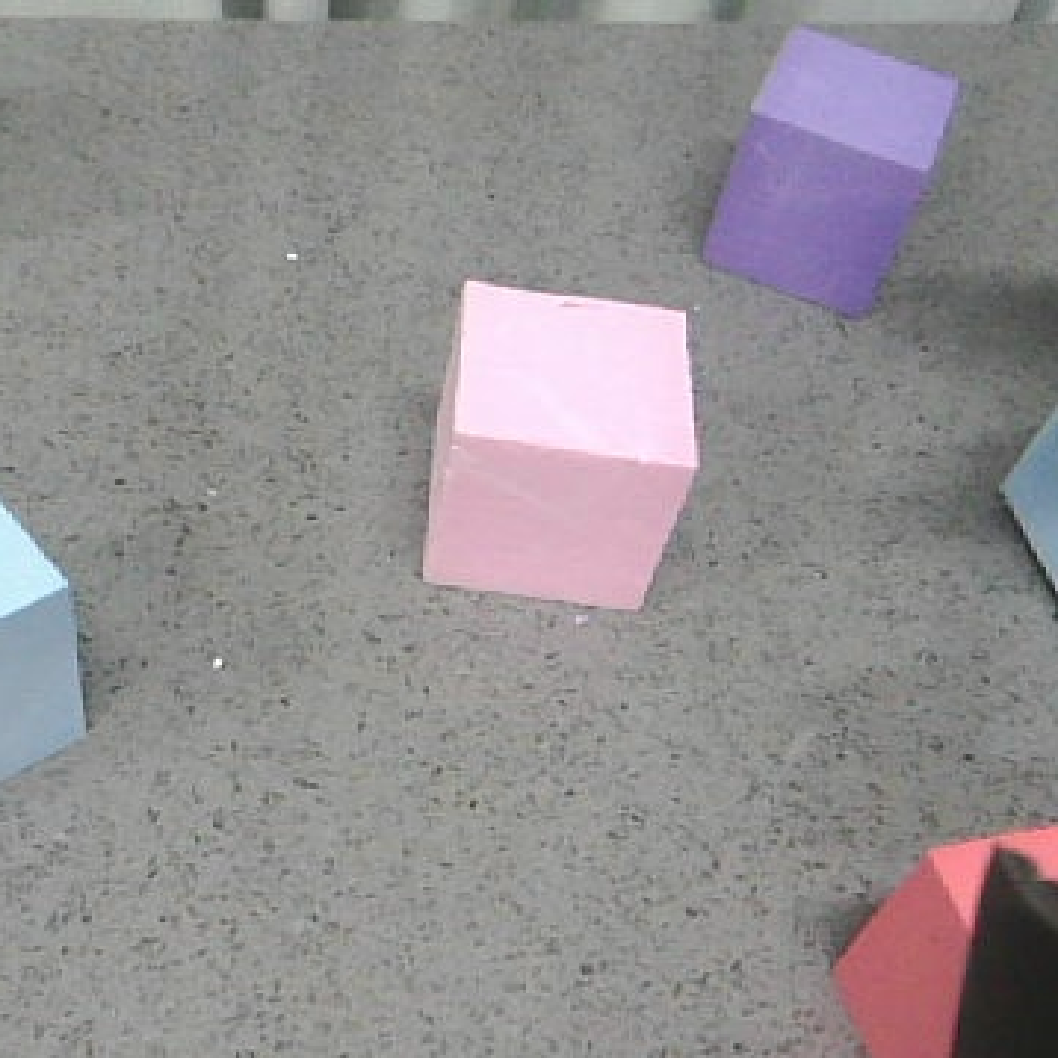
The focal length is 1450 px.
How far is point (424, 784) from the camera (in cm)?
36.5
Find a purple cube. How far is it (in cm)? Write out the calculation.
Position in the image: (837, 155)
Edges: (742, 143), (916, 201)
Size in pixels = sqrt((916 - 742)**2 + (201 - 143)**2) = 183 px
Physical size ~ 5.8 cm
Depth = focal length * physical size / size in pixels = 1450 * 5.8 / 183 = 46.0 cm
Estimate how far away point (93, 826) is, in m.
0.345
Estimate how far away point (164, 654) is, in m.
0.378
